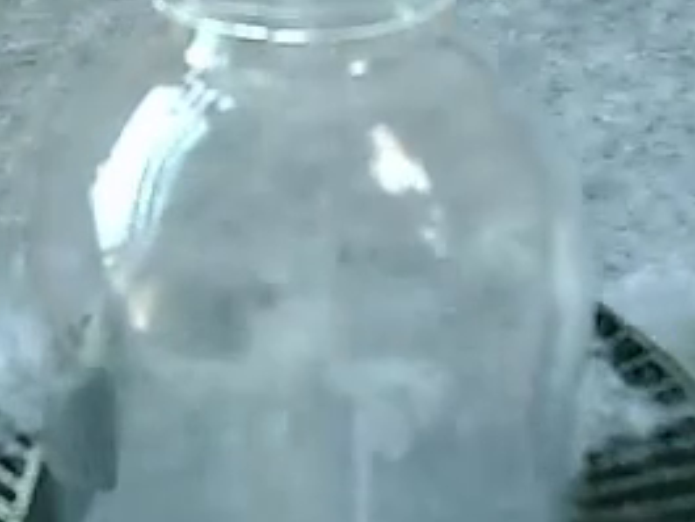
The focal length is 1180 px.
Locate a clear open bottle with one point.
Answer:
[310, 394]

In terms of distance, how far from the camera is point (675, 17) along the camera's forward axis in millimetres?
275

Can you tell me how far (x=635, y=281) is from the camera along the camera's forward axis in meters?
0.233

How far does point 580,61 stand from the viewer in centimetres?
26.9

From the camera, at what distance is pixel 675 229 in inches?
9.43

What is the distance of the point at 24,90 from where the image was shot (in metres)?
0.286

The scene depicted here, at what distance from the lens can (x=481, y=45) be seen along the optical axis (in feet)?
0.905

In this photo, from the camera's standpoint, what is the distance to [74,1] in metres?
0.305

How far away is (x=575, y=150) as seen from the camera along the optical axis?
0.834 feet
